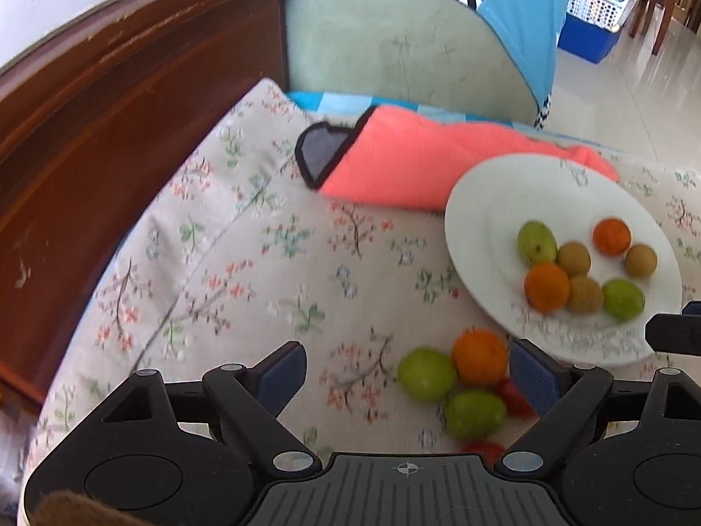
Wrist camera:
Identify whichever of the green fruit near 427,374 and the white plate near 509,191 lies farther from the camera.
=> The white plate
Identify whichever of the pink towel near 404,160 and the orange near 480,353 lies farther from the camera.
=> The pink towel
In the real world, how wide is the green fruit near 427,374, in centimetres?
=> 3.1 cm
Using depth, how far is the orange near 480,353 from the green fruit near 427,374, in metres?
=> 0.032 m
